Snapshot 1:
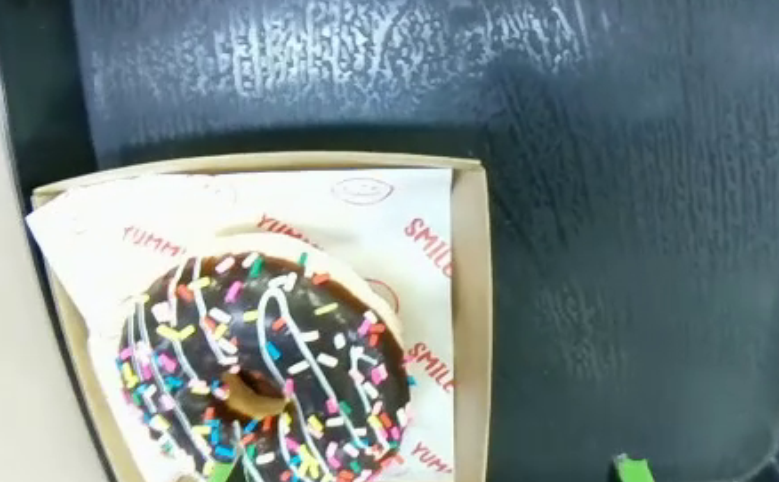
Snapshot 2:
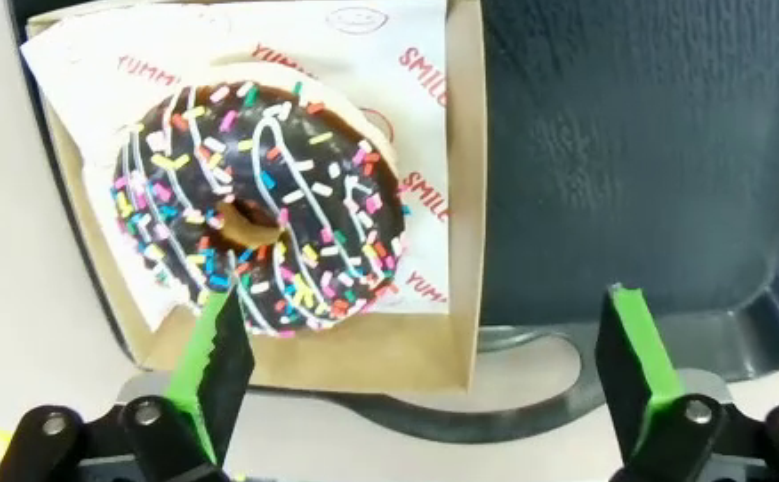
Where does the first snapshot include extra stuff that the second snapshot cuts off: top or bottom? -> top
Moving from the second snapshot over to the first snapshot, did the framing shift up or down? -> up
